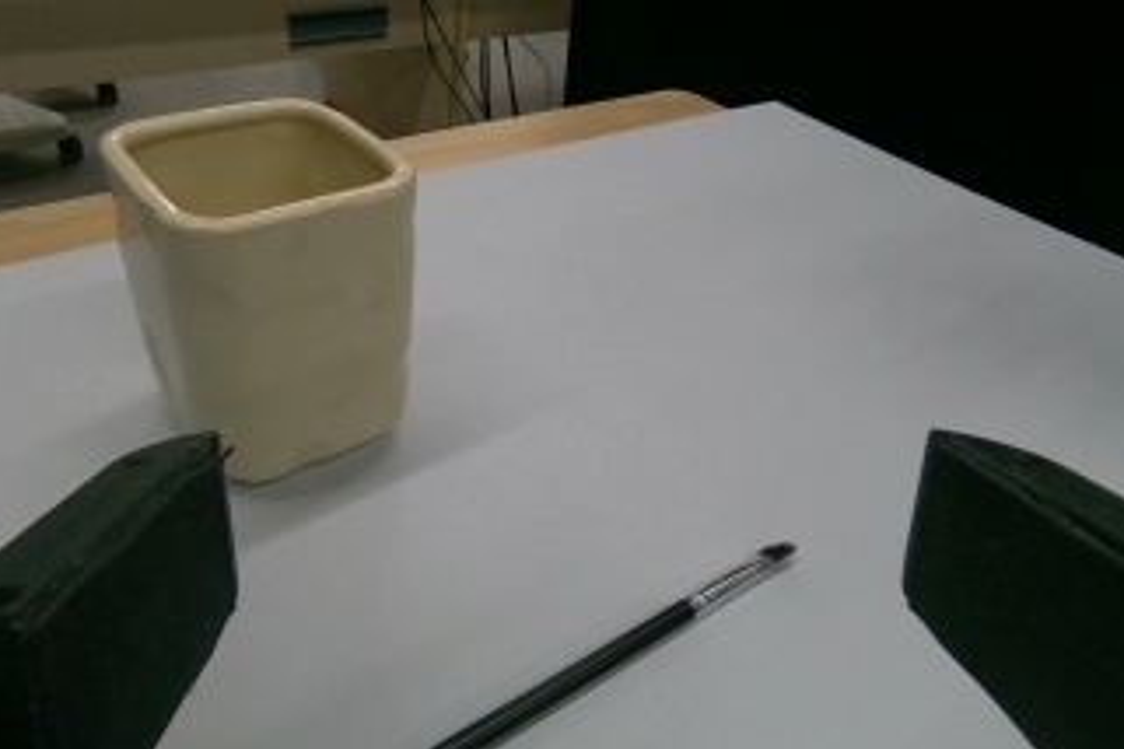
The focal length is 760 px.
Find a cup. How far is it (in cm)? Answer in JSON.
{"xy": [302, 348], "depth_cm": 24.3}
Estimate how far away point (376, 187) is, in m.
0.228
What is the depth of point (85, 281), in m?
0.361
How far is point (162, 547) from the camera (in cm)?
7.6
